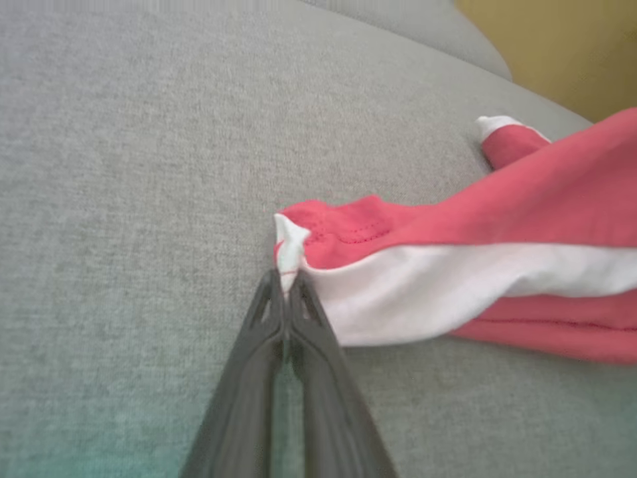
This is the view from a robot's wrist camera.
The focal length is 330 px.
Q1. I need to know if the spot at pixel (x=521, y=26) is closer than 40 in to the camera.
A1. yes

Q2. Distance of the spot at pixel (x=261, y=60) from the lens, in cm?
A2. 18.8 cm

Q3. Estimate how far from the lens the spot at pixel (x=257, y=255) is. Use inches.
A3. 4.5 in

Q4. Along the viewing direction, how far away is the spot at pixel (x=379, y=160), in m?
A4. 0.174 m

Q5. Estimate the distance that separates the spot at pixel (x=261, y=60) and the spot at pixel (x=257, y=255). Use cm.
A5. 13.2 cm

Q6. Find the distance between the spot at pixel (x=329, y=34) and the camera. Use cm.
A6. 25.5 cm

